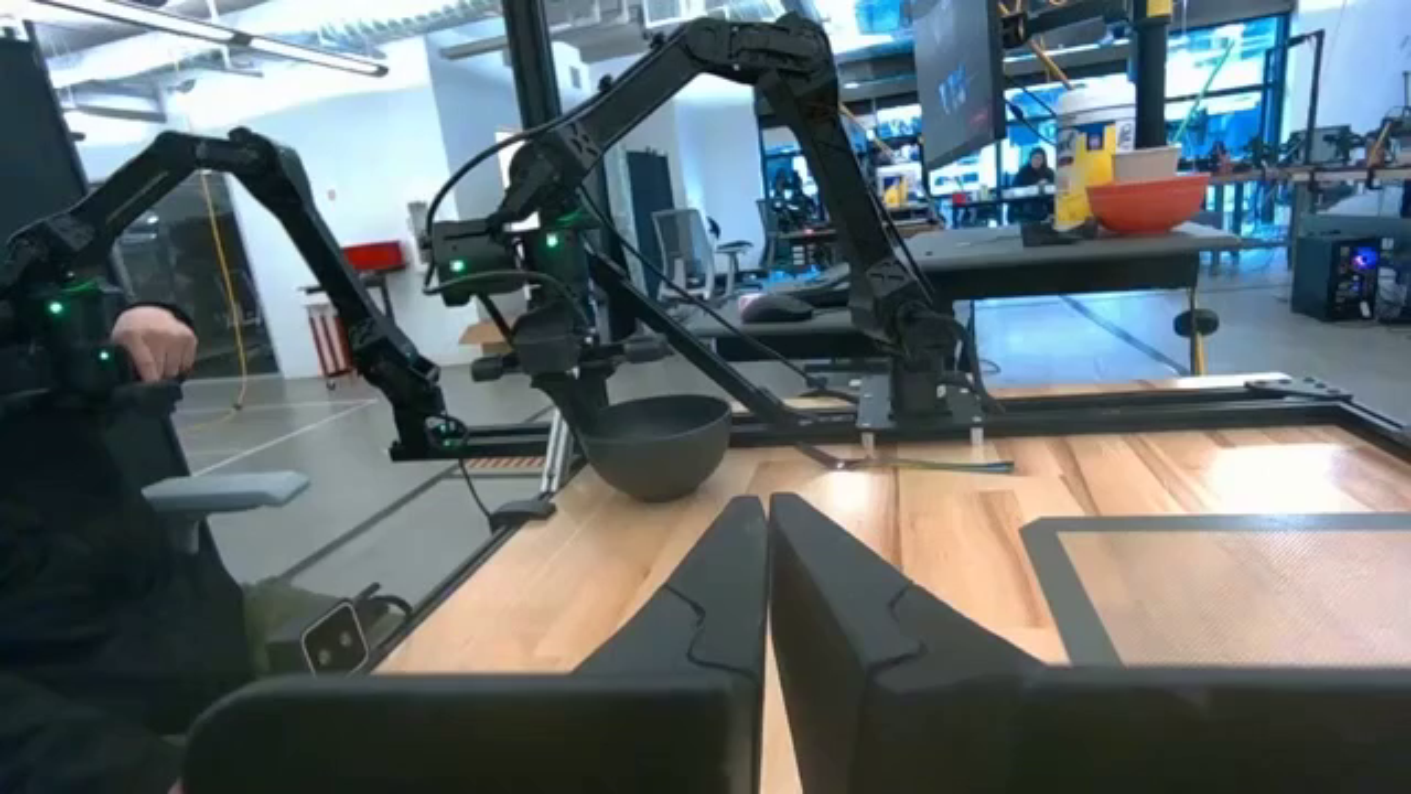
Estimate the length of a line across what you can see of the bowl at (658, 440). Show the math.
Real span ≈ 13.1 cm
Edge pixels: (587, 457), (729, 441)
Apparent span = √((729 − 587)² + (457 − 441)²) = 143 px
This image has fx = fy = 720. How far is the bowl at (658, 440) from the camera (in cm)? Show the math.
Distance = focal length × real span / apparent span = 720 × 13.1 / 143 = 66.0 cm
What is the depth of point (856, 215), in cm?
68.4
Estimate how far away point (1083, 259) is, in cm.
94.3
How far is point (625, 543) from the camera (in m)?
0.60
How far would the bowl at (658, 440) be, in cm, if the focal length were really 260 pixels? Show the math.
Distance = focal length × real span / apparent span = 260 × 13.1 / 143 = 23.8 cm
